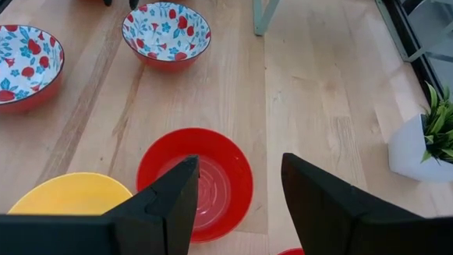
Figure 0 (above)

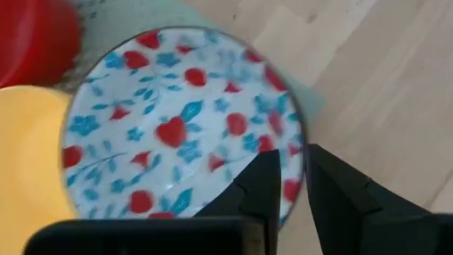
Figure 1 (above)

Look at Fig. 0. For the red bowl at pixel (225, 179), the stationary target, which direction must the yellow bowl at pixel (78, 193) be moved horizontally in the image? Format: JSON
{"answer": "right"}
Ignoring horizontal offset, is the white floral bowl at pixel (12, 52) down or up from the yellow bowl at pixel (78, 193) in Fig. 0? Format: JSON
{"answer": "up"}
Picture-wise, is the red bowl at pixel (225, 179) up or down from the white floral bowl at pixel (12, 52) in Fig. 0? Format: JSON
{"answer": "down"}
